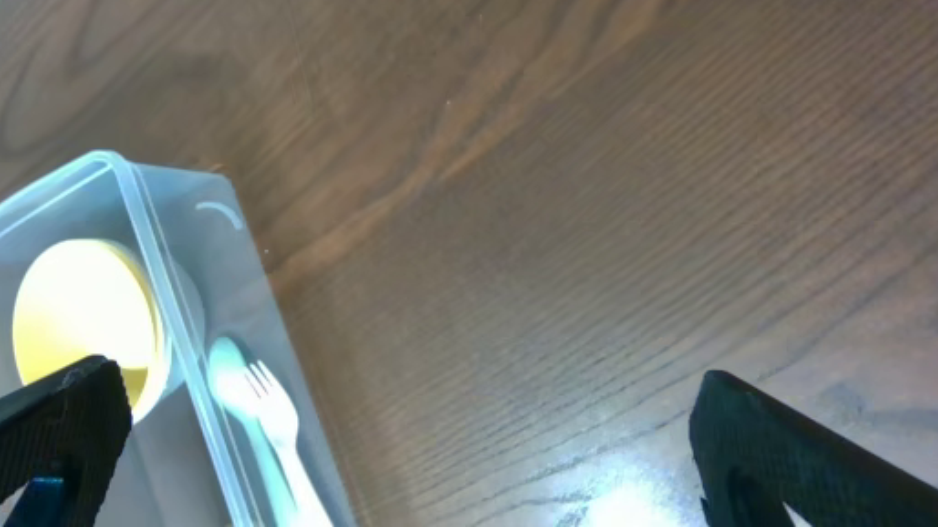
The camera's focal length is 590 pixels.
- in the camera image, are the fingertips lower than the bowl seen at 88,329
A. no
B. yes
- B.
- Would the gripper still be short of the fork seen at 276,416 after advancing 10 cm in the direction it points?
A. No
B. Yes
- B.
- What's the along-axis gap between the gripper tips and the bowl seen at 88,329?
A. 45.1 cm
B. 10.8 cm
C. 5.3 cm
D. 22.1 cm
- D.
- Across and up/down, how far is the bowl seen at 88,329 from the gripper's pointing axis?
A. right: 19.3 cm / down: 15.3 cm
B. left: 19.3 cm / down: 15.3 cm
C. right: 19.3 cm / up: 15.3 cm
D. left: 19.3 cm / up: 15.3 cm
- B.
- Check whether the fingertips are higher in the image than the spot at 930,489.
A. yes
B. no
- A.
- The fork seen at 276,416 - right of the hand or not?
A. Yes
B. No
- B.
